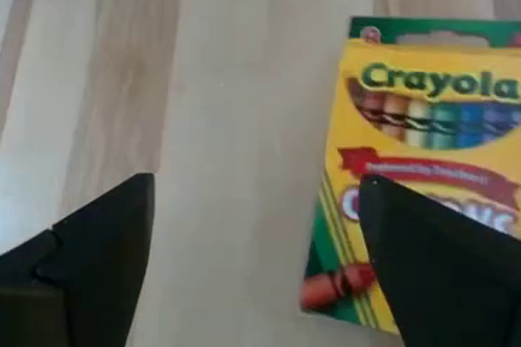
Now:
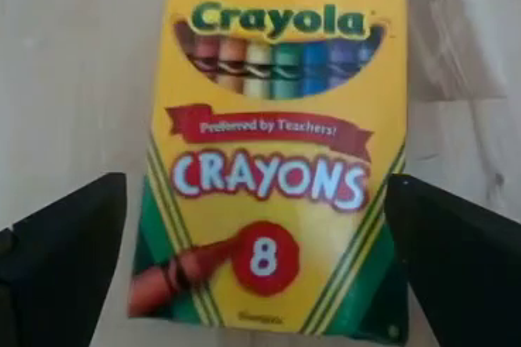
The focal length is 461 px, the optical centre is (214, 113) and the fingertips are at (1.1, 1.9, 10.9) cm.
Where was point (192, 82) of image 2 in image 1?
[360, 129]
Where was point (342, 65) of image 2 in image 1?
[495, 124]
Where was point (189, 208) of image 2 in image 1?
[355, 230]
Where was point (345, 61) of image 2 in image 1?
[498, 121]
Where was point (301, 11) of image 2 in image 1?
[459, 76]
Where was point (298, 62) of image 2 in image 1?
[455, 119]
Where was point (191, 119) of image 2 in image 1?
[358, 159]
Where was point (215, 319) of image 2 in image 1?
[372, 322]
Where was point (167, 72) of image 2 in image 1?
[338, 119]
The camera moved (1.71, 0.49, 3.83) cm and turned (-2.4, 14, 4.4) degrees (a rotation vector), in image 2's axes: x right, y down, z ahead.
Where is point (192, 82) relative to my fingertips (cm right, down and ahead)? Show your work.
Match in image 1: (360, 129)
Lens distortion: small
With the camera's turn undone = (360, 129) rotated by (2.4, -14, -4.4) degrees = (243, 103)
Disparity in x = 243 - 192 = 51 px
Pixels from centre = 243 - 214 = 29 px
Depth = (focal length * move right - pixels from centre * move ahead) / disparity = (461 * 1.71 - 29 * 3.83) / 51 = (788.31 - 111.07) / 51 = 677.24 / 51 = 13.3 cm
Right of the camera = (x - centre x) * depth / focal length = (192 - 214) * 13.3 / 461 = -0.6 cm
Down from the camera = (y - centre y) * depth / focal length = (82 - 113) * 13.3 / 461 = -0.9 cm
From the fingertips = (right, down, depth) - fingertips = (-0.6, -0.9, 13.3) - (1.1, 1.9, 10.9) = (-1.7, -2.8, 2.4) cm
Between the fingers? no
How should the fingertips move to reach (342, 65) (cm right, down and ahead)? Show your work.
Match in image 1: (495, 124)
Lens distortion: small
With the camera's turn undone = (495, 124) rotated by (2.4, -14, -4.4) degrees = (358, 89)
Disparity in y = 89 - 65 = 24 px
Pixels from centre = 89 - 113 = -24 px
Depth = (focal length * move down - pixels from centre * move ahead) / disparity = (461 * 0.49 - (-24) * 3.83) / 24 = (225.89 - (-91.92)) / 24 = 317.81 / 24 = 13.2 cm
Right of the camera = (x - centre x) * depth / focal length = (342 - 214) * 13.2 / 461 = 3.7 cm
Down from the camera = (y - centre y) * depth / focal length = (65 - 113) * 13.2 / 461 = -1.4 cm
From the fingertips = (right, down, depth) - fingertips = (3.7, -1.4, 13.2) - (1.1, 1.9, 10.9) = (2.6, -3.3, 2.3) cm
Between the fingers? no
